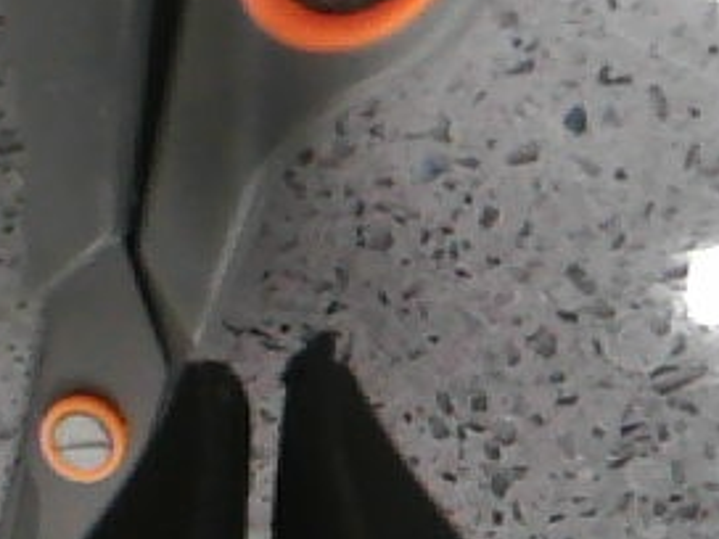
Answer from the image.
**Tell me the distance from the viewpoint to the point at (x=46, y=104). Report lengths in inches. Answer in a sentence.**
Relative to the camera, the point at (x=46, y=104) sits at a depth of 5.6 in.

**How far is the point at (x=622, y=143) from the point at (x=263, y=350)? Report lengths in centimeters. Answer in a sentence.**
distance from the point at (x=622, y=143) to the point at (x=263, y=350) is roughly 4.9 cm

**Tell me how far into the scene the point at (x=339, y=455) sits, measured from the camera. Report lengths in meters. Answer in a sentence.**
Relative to the camera, the point at (x=339, y=455) sits at a depth of 0.098 m.

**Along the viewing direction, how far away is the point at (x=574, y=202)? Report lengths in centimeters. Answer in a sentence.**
Seen from the camera, the point at (x=574, y=202) lies at a depth of 14.9 cm.

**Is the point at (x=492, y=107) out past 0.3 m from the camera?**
No.

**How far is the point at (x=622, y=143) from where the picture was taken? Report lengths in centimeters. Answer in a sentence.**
The distance from the camera to the point at (x=622, y=143) is 14.6 cm.

